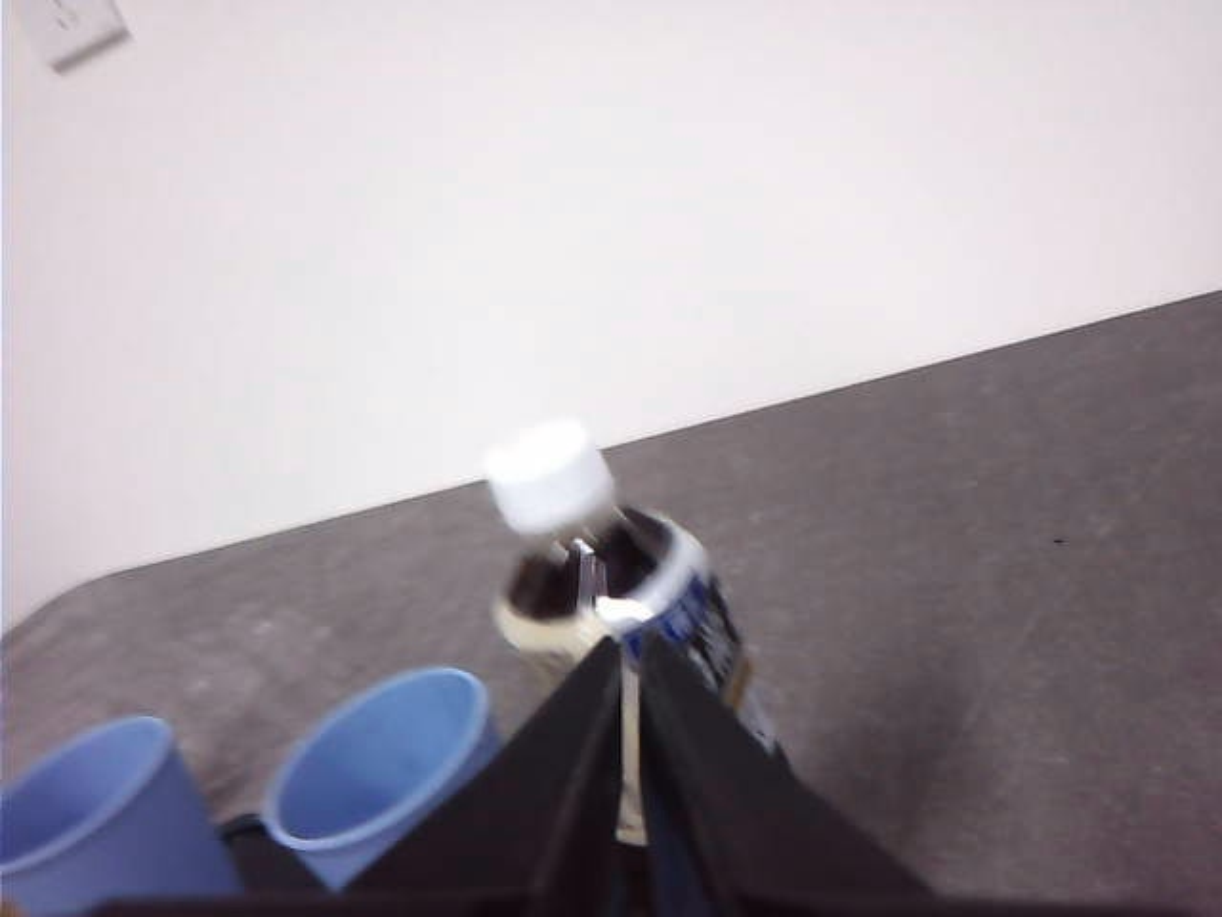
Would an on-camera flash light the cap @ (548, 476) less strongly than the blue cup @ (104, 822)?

no

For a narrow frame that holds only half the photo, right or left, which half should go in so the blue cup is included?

left

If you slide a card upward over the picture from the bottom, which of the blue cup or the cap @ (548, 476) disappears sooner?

the blue cup

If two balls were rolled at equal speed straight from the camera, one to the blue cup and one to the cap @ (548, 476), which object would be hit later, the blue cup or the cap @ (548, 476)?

the blue cup

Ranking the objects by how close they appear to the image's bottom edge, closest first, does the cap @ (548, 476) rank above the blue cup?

no

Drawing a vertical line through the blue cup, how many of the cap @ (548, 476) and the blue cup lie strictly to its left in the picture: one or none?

none

